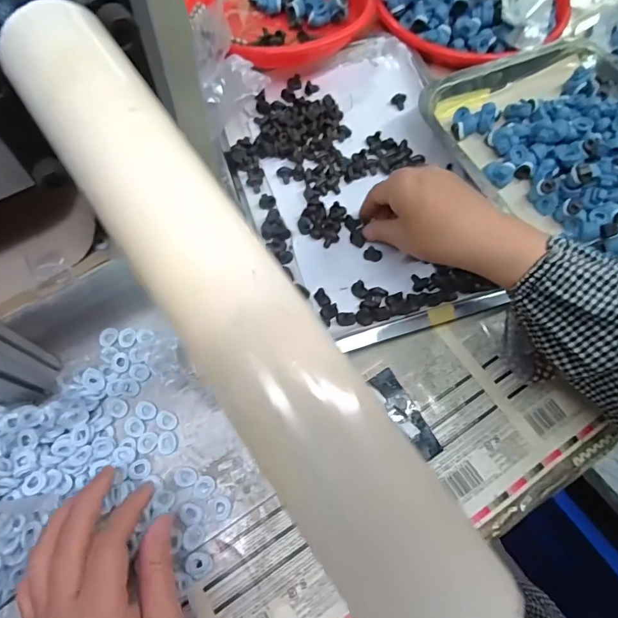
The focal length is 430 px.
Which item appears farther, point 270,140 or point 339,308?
point 270,140

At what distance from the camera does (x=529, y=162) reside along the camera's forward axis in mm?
434

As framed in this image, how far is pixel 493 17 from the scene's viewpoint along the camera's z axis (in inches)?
20.06

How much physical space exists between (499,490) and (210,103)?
429 millimetres

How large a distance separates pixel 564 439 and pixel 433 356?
0.12 meters

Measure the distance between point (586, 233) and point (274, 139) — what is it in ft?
1.03

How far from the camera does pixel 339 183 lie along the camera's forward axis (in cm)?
45.1

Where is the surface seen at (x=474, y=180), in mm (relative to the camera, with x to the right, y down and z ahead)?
(154, -121, 415)

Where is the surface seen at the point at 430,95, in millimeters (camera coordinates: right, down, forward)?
(121, -216, 445)

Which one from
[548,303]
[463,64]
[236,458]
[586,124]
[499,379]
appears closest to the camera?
[548,303]

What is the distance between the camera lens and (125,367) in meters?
0.35

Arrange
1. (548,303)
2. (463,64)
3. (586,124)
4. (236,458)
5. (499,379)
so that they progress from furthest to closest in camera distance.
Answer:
(463,64)
(586,124)
(499,379)
(236,458)
(548,303)

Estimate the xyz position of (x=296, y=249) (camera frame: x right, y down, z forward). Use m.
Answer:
(-0.013, -0.058, 0.414)

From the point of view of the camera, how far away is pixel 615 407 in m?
0.32

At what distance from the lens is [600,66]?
0.51 metres

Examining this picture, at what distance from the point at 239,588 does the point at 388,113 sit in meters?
0.48

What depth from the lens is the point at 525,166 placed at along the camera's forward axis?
17.12 inches

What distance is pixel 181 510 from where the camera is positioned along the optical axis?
12.04 inches

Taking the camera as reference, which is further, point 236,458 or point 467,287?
point 467,287

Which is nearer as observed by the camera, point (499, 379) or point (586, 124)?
point (499, 379)

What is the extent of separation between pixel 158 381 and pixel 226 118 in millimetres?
300

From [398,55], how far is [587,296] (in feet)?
1.21

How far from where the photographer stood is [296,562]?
317 millimetres
